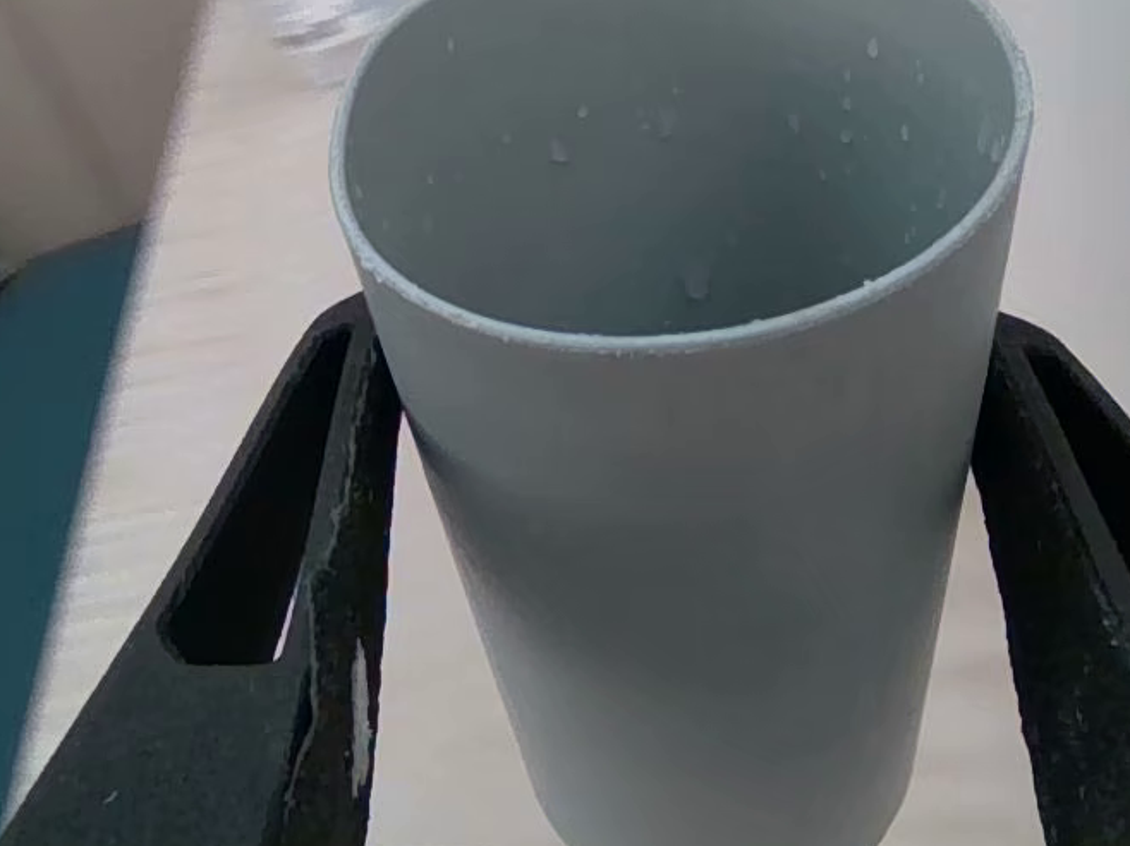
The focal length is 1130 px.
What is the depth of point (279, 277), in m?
0.47
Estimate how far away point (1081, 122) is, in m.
0.22
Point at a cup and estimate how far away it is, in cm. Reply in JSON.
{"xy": [680, 515], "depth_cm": 9.2}
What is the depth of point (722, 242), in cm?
14.5
